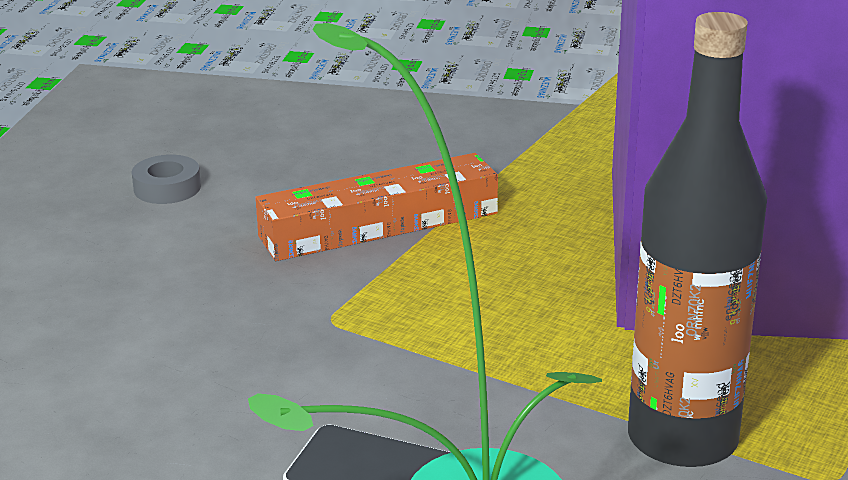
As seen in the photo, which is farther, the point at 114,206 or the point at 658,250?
the point at 114,206

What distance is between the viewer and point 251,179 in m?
1.38

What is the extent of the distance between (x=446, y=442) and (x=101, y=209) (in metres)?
0.60

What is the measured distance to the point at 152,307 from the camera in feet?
3.89

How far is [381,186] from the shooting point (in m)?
1.27

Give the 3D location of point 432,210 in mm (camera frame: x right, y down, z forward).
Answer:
(7, -25, 1284)

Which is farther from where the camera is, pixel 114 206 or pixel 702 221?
pixel 114 206

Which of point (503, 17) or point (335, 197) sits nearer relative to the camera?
point (335, 197)

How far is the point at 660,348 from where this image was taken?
970 millimetres

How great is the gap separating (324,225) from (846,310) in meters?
0.42

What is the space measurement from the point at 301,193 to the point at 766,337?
39.9 cm

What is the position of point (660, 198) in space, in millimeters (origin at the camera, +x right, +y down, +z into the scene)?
(146, -26, 929)

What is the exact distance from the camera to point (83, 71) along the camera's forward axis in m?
1.60

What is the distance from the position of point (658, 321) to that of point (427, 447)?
0.18 meters

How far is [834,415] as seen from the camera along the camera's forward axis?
1.05 metres

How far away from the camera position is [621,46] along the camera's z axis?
4.170ft

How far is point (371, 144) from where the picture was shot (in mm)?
1436

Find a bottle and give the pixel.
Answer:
(699, 267)

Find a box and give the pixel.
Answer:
[373, 206]
